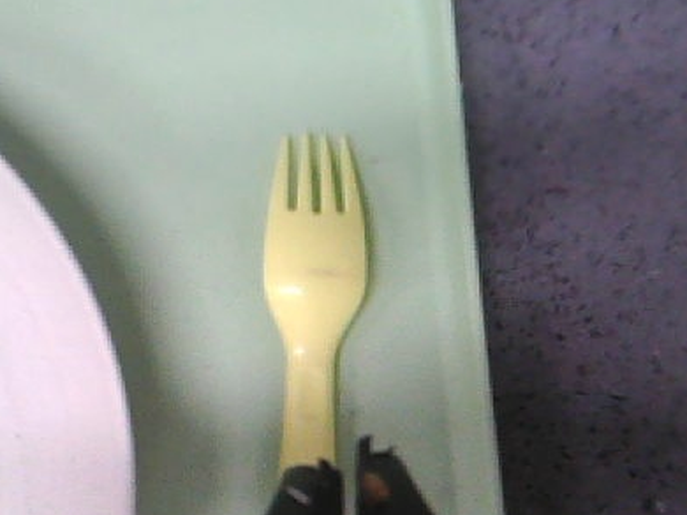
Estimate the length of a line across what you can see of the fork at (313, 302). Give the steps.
Physical size: about 2.3 cm
Opposite edges: (268, 302), (361, 302)
Size in the image = 361 - 268 = 93 px
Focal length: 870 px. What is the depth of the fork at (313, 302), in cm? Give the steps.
Depth = focal length * physical size / size in the image = 870 * 2.3 / 93 = 21.5 cm
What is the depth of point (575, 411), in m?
0.224
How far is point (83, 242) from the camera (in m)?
0.221
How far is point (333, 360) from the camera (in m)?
0.218
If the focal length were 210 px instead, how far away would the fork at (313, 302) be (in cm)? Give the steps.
Depth = focal length * physical size / size in the image = 210 * 2.3 / 93 = 5.2 cm
